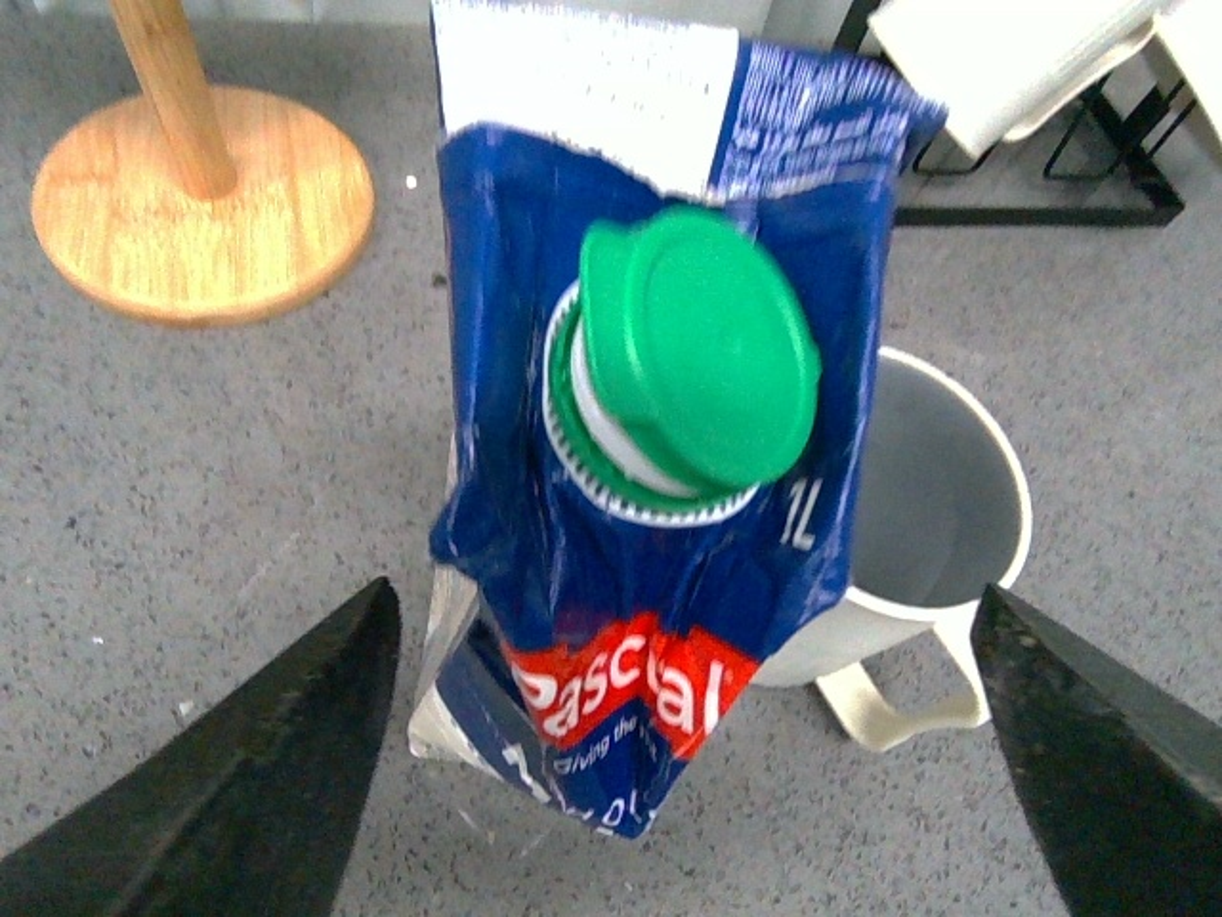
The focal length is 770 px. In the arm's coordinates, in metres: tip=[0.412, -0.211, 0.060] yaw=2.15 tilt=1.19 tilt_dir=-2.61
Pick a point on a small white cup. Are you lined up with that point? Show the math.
Small white cup: at (944, 497)
Spot straight below the gripper: (676, 631)
Offset right in the picture ≈ 0.107 m
Offset up in the picture ≈ 0.092 m
Picture right, in the arm's axes = (cos(yaw), sin(yaw)) = (cos(2.15), sin(2.15)) = (-0.547, 0.837)
Picture up, in the arm's axes = (-sin(yaw), cos(yaw)) = (-0.837, -0.547)
Move = offset right × picture right + offset up × picture up = 0.107 × (-0.547, 0.837) + 0.092 × (-0.837, -0.547) = (-0.136, 0.039) m
Goal = tip + move = (0.412, -0.211) + (-0.136, 0.039) = (0.276, -0.172) m
Length of the move = √((-0.136)² + 0.039²) = 0.141 m
Lined up (within 0.02 m)? 0.141 ≥ 0.02, so no
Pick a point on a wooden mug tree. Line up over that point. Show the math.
Wooden mug tree: at (197, 201)
Spot straight below the gripper: (676, 631)
Offset right in the picture ≈ -0.166 m
Offset up in the picture ≈ 0.230 m
Picture right, in the arm's axes = (cos(yaw), sin(yaw)) = (cos(2.15), sin(2.15)) = (-0.547, 0.837)
Picture up, in the arm's axes = (-sin(yaw), cos(yaw)) = (-0.837, -0.547)
Move = offset right × picture right + offset up × picture up = -0.166 × (-0.547, 0.837) + 0.230 × (-0.837, -0.547) = (-0.102, -0.265) m
Goal = tip + move = (0.412, -0.211) + (-0.102, -0.265) = (0.310, -0.476) m
Length of the move = √((-0.102)² + (-0.265)²) = 0.284 m
Already lined up (within 0.02 m)? 0.284 ≥ 0.02, so no
